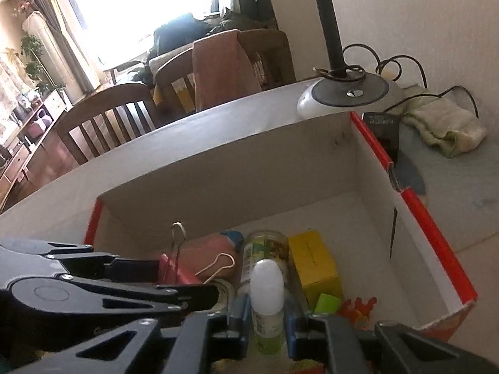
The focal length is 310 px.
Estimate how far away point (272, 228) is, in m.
0.345
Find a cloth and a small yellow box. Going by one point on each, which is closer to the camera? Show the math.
Cloth: pixel (224, 76), depth ~ 91.2 cm
Small yellow box: pixel (312, 260), depth ~ 25.4 cm
Comparison: 25.4 < 91.2
Closer to the camera: small yellow box
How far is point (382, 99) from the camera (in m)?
0.404
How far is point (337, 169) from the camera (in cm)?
31.9
